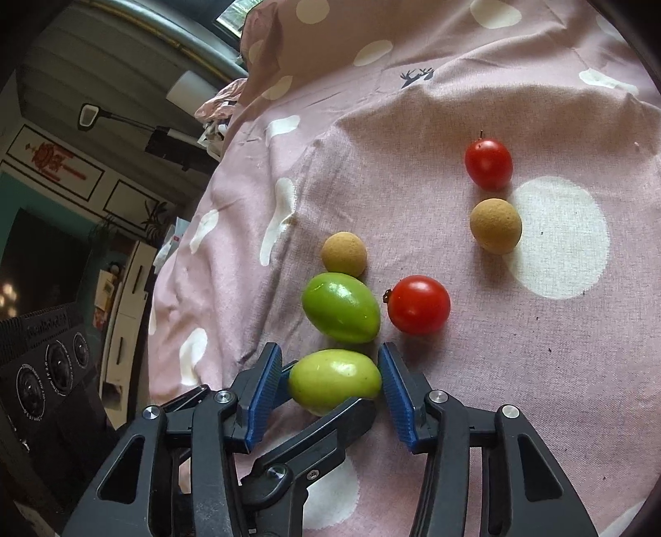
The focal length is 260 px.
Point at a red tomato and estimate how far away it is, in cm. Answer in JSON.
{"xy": [418, 302], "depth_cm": 10.2}
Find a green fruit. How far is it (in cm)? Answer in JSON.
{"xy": [338, 302], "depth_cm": 11.8}
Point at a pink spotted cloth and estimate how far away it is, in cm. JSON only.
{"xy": [361, 107], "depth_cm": 16.3}
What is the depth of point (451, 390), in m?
0.098
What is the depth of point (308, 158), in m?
0.171
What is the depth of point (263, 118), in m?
0.355
